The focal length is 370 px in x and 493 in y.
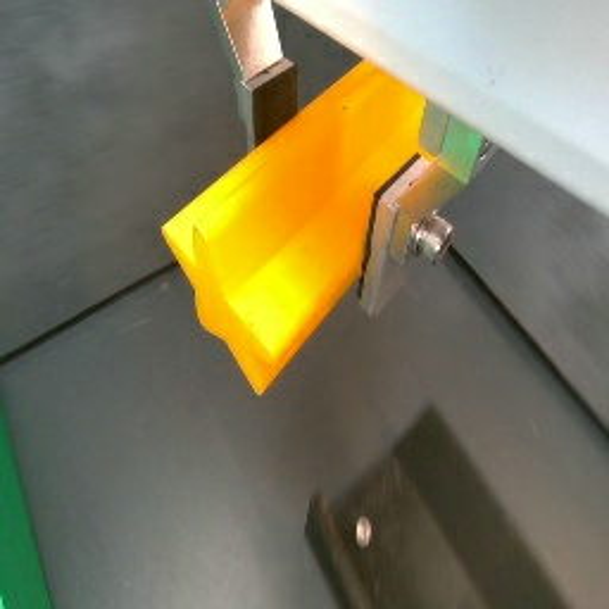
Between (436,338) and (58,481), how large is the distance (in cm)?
30.5

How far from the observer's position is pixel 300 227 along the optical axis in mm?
133

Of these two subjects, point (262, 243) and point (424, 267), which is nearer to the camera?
point (262, 243)

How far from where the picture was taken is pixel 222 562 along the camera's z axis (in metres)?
0.24

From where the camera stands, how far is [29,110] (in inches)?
11.11

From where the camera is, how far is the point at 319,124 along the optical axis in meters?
0.13

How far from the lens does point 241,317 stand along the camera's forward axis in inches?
4.52

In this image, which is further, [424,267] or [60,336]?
[424,267]

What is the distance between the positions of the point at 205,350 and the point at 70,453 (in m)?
0.11

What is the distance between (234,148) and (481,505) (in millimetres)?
293

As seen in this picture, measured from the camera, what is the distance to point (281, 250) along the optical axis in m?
0.13

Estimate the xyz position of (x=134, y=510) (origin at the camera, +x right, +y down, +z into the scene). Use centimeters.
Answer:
(-11.3, 10.5, 25.5)

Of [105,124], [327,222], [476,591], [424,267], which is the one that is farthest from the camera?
[424,267]

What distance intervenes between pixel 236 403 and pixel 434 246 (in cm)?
21.5

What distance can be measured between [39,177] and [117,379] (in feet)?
0.44

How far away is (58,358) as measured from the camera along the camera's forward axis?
0.995 ft

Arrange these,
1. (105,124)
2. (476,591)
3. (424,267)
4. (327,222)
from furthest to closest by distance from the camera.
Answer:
(424,267) → (105,124) → (476,591) → (327,222)

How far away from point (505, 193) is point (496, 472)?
0.601 ft

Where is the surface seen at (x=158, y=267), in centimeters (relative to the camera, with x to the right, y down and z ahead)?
(-12.6, -2.7, 33.6)

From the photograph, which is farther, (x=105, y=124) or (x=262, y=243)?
(x=105, y=124)

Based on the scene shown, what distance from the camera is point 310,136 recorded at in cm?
12.8

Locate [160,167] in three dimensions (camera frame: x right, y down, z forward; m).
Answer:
(-0.119, -0.092, 0.324)

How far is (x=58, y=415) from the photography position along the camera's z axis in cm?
28.3
